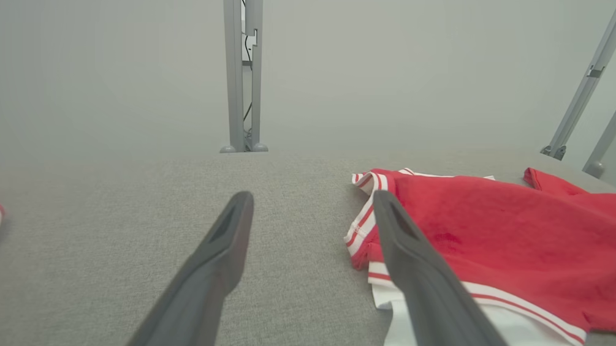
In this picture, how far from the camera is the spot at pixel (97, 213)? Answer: about 27.8 centimetres
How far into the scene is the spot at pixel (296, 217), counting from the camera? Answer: about 29.3 centimetres
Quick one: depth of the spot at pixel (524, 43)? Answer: about 75.3 centimetres
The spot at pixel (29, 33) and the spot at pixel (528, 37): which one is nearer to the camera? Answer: the spot at pixel (29, 33)
